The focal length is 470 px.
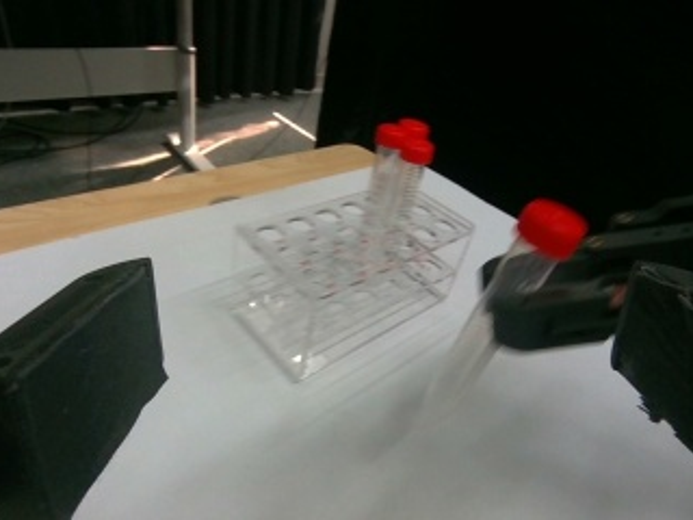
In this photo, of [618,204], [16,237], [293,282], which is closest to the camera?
[293,282]

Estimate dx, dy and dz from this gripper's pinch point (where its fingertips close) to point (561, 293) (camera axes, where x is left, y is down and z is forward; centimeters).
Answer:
(-6.7, 0.4, 5.1)

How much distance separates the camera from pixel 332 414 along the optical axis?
0.280 m

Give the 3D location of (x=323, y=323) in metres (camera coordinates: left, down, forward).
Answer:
(0.016, 0.046, 0.337)

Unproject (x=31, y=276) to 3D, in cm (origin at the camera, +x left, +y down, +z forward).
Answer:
(22.1, 1.1, 32.6)

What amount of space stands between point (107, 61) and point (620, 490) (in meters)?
1.717

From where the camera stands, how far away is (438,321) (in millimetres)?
366

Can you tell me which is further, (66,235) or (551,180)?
(551,180)

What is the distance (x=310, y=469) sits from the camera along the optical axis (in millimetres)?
251

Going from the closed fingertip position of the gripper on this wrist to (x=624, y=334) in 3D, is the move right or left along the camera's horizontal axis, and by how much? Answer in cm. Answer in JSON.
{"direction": "right", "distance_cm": 4.2}

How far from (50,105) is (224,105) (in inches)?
28.86

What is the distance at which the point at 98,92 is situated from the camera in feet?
5.073

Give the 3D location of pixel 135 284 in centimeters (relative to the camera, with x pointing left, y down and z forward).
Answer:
(3.7, 0.4, 8.2)

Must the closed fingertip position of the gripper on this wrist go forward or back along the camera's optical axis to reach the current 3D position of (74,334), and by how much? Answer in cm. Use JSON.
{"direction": "back", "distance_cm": 4.8}

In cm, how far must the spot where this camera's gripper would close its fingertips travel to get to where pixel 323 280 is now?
15.9

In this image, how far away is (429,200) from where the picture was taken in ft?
1.204

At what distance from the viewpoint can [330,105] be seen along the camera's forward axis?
1539mm

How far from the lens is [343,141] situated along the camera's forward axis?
159.8 centimetres

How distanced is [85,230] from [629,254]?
0.408 m

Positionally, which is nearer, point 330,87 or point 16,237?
point 16,237

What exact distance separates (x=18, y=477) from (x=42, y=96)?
1.750 metres

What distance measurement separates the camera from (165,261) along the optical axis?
0.366 metres

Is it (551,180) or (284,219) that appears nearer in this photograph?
(284,219)

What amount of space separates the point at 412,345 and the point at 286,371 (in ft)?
0.309

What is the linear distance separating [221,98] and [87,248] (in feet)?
7.131

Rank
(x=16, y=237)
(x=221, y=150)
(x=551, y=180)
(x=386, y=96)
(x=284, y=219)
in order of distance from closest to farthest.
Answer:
(x=284, y=219) → (x=16, y=237) → (x=551, y=180) → (x=386, y=96) → (x=221, y=150)

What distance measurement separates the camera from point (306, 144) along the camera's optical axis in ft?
6.911
